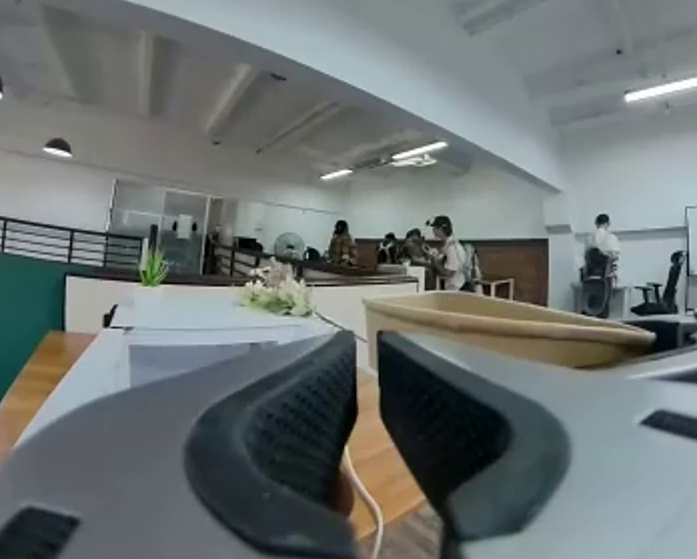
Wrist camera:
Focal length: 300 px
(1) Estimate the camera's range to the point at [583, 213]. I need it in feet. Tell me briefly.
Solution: Somewhere near 12.5 ft.
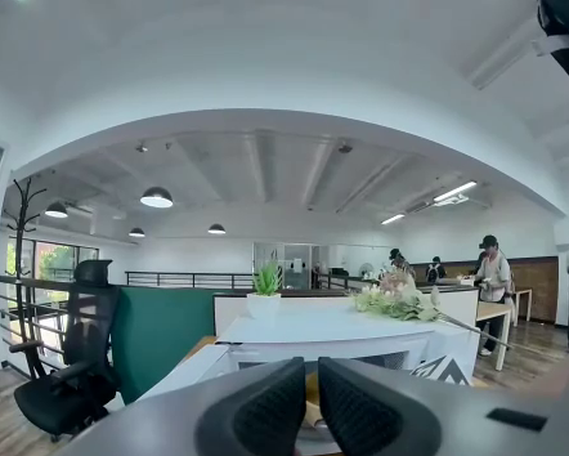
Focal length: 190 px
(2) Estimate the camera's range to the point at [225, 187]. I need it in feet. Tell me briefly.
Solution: Somewhere near 17.7 ft.
